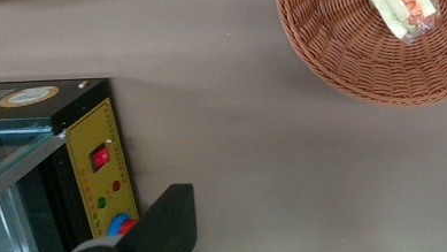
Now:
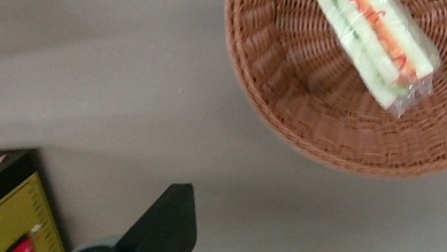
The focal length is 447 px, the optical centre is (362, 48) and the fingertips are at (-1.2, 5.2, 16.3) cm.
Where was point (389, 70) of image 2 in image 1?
[402, 10]
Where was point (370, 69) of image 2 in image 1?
[388, 10]
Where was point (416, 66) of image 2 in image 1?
[423, 7]
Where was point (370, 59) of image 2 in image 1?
[388, 3]
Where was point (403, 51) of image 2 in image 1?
out of view
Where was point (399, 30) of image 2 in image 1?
out of view
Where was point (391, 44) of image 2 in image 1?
out of view
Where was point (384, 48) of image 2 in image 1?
out of view
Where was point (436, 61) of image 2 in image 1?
[437, 7]
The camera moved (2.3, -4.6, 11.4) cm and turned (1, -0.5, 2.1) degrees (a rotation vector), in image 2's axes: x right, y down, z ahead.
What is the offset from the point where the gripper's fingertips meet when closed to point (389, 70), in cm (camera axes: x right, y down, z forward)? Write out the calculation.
Match in image 1: (402, 10)
Lens distortion: small
Without the rotation = (402, 10) rotated by (-1, 0.5, -2.1) degrees = (405, 16)
Disparity in y = 16 - 70 = -54 px
Pixels from centre = 16 - 48 = -32 px
Depth = (focal length * move down - pixels from centre * move ahead) / disparity = (447 * (-4.6) - (-32) * 11.4) / (-54) = (-2056.2 - (-364.8)) / (-54) = -1691.4 / (-54) = 31.3 cm
Right of the camera = (x - centre x) * depth / focal length = (389 - 362) * 31.3 / 447 = 1.9 cm
Down from the camera = (y - centre y) * depth / focal length = (70 - 48) * 31.3 / 447 = 1.5 cm
From the fingertips = (right, down, depth) - fingertips = (1.9, 1.5, 31.3) - (-1.2, 5.2, 16.3) = (3.1, -3.7, 15.0) cm
Between the fingers? no
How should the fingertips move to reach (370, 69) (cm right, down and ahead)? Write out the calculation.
Match in image 1: (388, 10)
Lens distortion: small
Without the rotation = (388, 10) rotated by (-1, 0.5, -2.1) degrees = (391, 17)
Disparity in y = 17 - 69 = -52 px
Pixels from centre = 17 - 48 = -31 px
Depth = (focal length * move down - pixels from centre * move ahead) / disparity = (447 * (-4.6) - (-31) * 11.4) / (-52) = (-2056.2 - (-353.4)) / (-52) = -1702.8 / (-52) = 32.7 cm
Right of the camera = (x - centre x) * depth / focal length = (370 - 362) * 32.7 / 447 = 0.6 cm
Down from the camera = (y - centre y) * depth / focal length = (69 - 48) * 32.7 / 447 = 1.5 cm
From the fingertips = (right, down, depth) - fingertips = (0.6, 1.5, 32.7) - (-1.2, 5.2, 16.3) = (1.8, -3.7, 16.4) cm
Between the fingers? no
